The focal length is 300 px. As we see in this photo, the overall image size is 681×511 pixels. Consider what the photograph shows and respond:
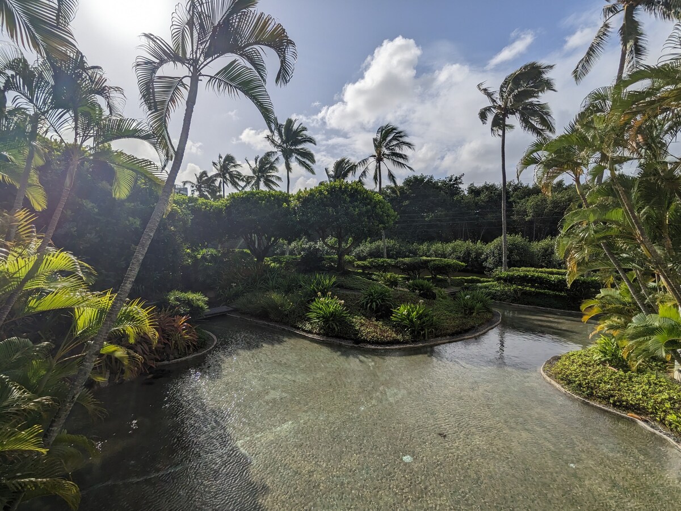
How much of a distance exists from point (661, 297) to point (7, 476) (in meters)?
9.62

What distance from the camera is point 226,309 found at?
11570 millimetres

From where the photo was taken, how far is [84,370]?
3098mm

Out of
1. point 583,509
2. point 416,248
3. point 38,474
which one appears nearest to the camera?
point 38,474

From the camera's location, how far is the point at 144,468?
11.6 ft

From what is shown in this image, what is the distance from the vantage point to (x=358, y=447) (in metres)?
3.84

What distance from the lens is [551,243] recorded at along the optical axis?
744 inches

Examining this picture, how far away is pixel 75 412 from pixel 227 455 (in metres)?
2.99

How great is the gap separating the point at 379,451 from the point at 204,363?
4.80m

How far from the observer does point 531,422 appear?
4.40m

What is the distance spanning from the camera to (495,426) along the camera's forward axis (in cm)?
429

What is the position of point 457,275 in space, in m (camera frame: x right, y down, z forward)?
(8.33, 1.44, 21.11)

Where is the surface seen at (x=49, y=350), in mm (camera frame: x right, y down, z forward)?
(-5887, 1924, 5984)

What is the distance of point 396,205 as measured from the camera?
34.1 metres

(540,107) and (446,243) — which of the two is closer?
(540,107)

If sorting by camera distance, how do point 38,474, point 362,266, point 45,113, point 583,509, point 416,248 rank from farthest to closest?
1. point 416,248
2. point 362,266
3. point 45,113
4. point 583,509
5. point 38,474

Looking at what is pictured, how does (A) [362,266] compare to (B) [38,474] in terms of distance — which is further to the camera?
(A) [362,266]

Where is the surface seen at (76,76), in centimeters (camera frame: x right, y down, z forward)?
(-356, -241, 399)

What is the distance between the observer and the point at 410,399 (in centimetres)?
510

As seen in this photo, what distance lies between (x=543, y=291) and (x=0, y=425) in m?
15.8

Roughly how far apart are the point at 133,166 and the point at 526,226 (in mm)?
30504

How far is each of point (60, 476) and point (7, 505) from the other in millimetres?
1235

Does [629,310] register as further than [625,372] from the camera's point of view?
Yes
